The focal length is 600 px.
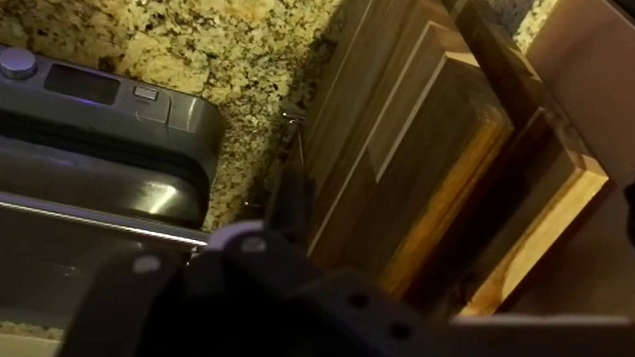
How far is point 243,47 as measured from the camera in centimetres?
64.4

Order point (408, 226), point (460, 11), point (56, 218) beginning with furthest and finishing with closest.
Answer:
point (460, 11), point (56, 218), point (408, 226)

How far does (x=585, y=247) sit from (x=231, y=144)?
430 mm

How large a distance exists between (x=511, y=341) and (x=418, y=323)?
1.6cm

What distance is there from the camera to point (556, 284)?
1.460 ft

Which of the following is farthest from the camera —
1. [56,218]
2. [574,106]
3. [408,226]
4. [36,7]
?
[36,7]

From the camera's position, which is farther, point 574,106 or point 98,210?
point 98,210

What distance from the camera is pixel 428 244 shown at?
1.227 feet

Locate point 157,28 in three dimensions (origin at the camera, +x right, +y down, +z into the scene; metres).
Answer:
(-0.164, -0.156, 0.624)

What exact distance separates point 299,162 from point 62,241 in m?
0.242

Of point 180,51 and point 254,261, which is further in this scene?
point 180,51

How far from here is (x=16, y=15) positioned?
606 millimetres

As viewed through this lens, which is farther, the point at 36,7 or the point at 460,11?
the point at 36,7

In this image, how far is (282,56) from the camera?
654mm

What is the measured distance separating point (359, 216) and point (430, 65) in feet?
0.416

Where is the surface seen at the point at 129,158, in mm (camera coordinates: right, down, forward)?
(-181, -20, 596)

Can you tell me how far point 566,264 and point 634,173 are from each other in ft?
0.282

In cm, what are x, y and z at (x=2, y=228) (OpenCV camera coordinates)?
(-28.9, 4.5, 58.0)

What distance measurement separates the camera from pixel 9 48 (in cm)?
58.5

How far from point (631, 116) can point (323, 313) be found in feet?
1.290

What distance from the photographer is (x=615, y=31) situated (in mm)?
442

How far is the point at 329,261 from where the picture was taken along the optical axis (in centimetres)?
49.0

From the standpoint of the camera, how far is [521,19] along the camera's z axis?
1.754ft
